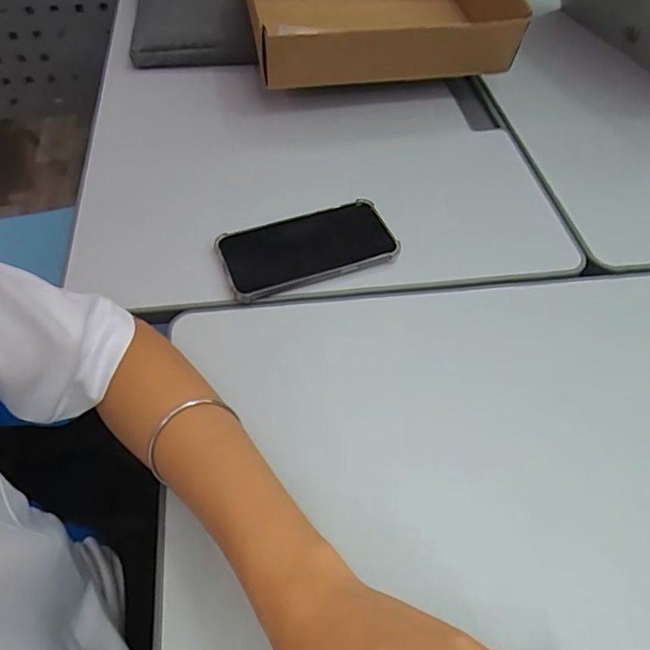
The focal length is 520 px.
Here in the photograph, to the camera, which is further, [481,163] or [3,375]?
[481,163]

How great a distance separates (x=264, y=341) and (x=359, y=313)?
0.093 m

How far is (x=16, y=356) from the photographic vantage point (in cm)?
28.5

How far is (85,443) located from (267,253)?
372 mm

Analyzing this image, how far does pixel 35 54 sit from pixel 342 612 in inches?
46.64

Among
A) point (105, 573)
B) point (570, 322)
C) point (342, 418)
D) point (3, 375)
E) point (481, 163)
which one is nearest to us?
point (3, 375)

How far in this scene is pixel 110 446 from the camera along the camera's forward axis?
655 mm

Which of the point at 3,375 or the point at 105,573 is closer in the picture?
the point at 3,375

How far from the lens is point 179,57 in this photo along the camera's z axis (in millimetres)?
660

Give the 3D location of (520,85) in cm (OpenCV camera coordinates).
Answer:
(24.3, -29.9, 64.7)

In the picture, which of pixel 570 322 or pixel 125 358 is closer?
pixel 125 358

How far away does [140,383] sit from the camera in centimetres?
34.1

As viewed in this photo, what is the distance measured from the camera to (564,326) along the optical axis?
49.8 centimetres

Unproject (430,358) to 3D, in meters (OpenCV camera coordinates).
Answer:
(0.105, 0.033, 0.523)

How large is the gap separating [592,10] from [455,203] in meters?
0.417

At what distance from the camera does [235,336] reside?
1.564 ft

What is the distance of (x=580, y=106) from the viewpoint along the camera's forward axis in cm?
65.5

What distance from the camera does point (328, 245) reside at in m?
0.498

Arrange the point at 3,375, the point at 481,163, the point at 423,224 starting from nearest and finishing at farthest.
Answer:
the point at 3,375 → the point at 481,163 → the point at 423,224

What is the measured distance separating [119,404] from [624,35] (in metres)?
0.843

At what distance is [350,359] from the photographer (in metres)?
0.518

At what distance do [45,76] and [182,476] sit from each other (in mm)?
1069

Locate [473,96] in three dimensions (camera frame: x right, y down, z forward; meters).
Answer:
(0.190, -0.294, 0.664)
